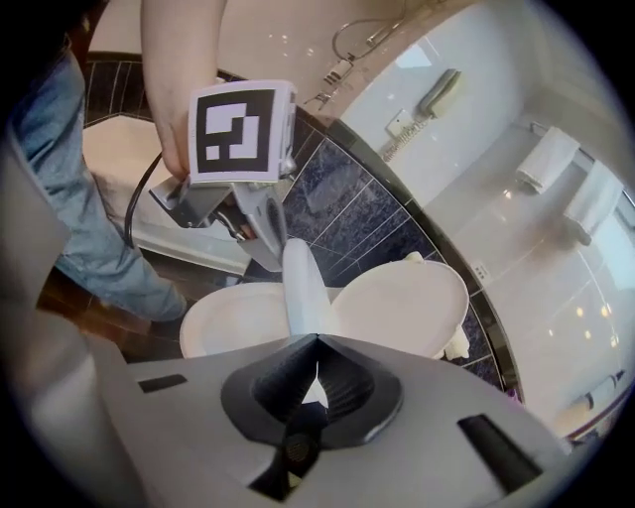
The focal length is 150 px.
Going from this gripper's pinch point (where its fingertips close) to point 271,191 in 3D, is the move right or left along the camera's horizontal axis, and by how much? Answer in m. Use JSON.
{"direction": "left", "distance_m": 0.049}

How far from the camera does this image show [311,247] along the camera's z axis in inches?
29.77

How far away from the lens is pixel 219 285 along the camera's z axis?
772 mm

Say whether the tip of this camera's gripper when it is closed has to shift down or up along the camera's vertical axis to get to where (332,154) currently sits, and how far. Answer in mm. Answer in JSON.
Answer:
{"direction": "up", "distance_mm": 386}

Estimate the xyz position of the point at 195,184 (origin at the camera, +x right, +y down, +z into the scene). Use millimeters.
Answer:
(-91, -56, 86)

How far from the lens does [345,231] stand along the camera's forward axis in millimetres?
709

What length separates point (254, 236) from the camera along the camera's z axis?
0.470ft

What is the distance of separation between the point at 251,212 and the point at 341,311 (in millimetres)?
516

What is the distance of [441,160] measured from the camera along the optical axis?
441 millimetres

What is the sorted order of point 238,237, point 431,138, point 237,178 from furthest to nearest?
point 431,138 > point 238,237 > point 237,178

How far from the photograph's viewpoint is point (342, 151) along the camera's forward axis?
41.1 cm

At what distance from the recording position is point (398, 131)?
35.5cm

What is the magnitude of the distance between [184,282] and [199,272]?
0.10 m

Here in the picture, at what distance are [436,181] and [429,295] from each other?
1.680ft

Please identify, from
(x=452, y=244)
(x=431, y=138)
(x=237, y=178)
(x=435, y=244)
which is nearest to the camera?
(x=237, y=178)

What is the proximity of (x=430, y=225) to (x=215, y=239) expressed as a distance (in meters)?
1.02

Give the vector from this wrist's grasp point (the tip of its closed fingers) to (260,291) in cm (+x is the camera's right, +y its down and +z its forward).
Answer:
(-18.8, 5.4, 37.0)

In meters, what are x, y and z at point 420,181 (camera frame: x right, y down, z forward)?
(0.427, -0.330, 0.519)

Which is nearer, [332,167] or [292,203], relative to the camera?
[332,167]

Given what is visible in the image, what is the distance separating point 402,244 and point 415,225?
0.375 feet

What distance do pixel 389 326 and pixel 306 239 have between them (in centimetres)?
50.6

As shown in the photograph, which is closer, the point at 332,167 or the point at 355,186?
the point at 332,167

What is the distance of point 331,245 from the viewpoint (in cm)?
77.3

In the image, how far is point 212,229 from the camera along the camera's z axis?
0.60 meters

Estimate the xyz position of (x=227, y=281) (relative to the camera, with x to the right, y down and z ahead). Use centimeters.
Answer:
(-54.3, 13.2, 81.0)

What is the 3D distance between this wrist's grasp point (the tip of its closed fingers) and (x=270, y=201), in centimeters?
13.9
